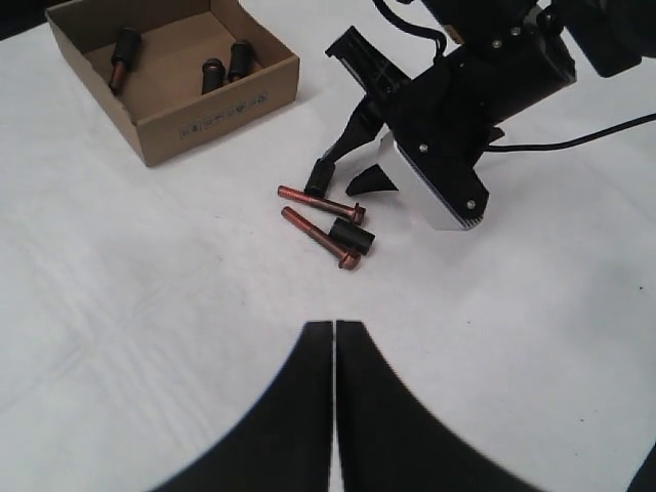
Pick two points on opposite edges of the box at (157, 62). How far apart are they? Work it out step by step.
True size ≈ 15.4 cm
Edges: (91, 92), (253, 19)
Apparent size = sqrt((253 - 91)^2 + (92 - 19)^2) = 178 px
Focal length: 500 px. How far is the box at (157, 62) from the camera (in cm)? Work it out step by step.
Depth = focal length * true size / apparent size = 500 * 15.4 / 178 = 43.3 cm
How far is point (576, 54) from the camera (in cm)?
56.5
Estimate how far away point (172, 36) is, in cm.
48.7
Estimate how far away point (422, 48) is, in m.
0.536
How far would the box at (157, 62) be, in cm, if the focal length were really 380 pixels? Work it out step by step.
Depth = focal length * true size / apparent size = 380 * 15.4 / 178 = 32.9 cm
